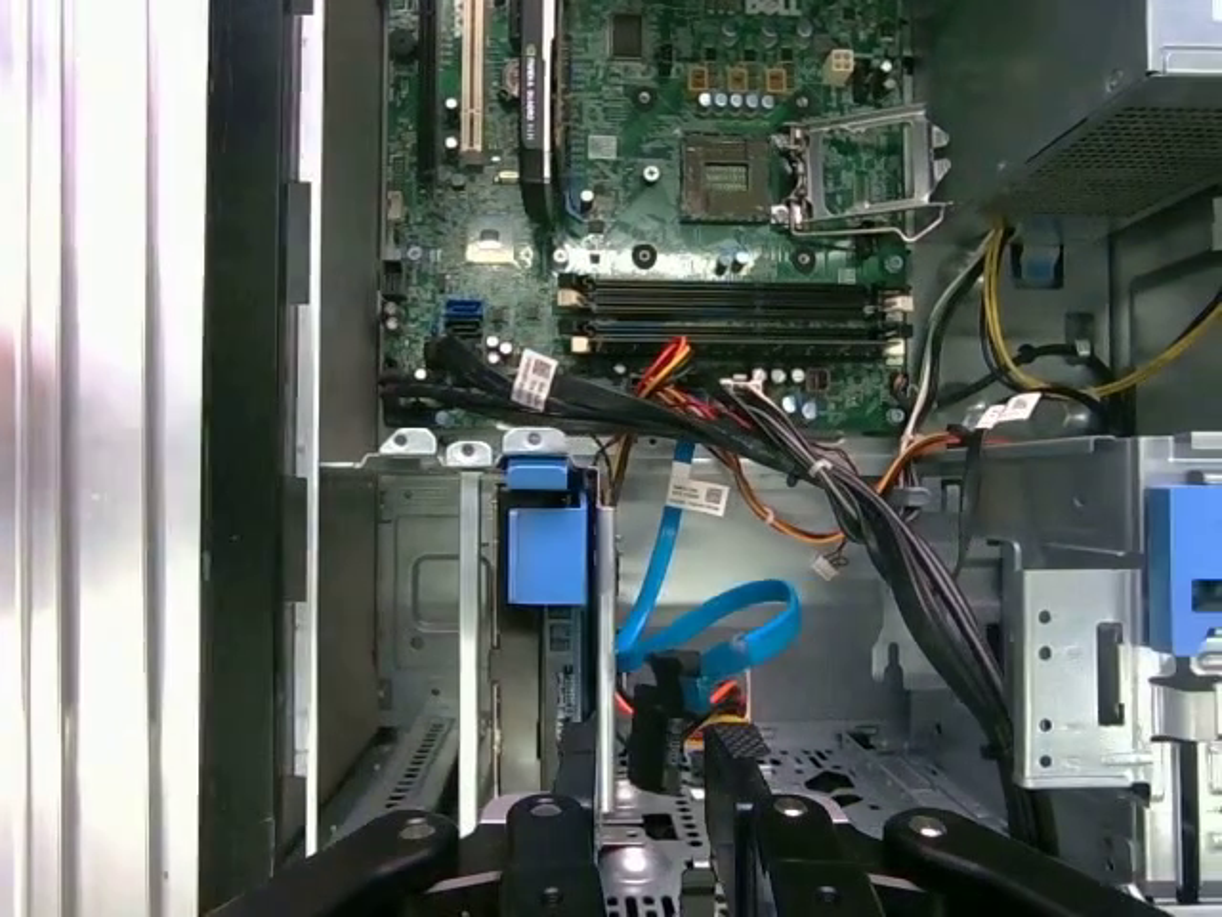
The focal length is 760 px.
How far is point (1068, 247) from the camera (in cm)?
37.2
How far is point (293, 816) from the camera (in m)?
0.193
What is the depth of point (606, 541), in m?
0.218
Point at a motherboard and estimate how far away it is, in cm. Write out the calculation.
Location: (621, 176)
Endpoints: (385, 205), (927, 218)
Apparent span = √((927 - 385)² + (218 - 205)²) = 542 px
Actual span ≈ 24.6 cm
Depth = focal length · actual span / apparent span = 760 · 24.6 / 542 = 34.5 cm
